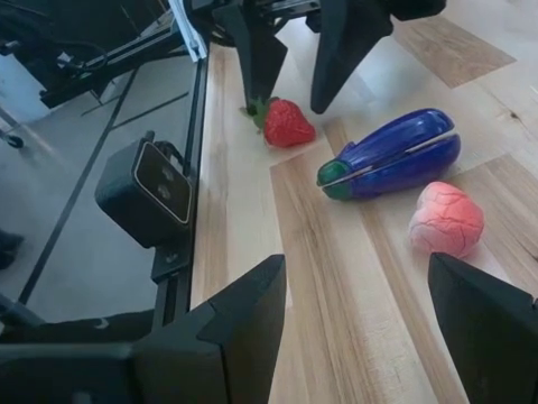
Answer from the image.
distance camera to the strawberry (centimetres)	24.5
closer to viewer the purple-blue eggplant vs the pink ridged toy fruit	pink ridged toy fruit
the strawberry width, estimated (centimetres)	2.9
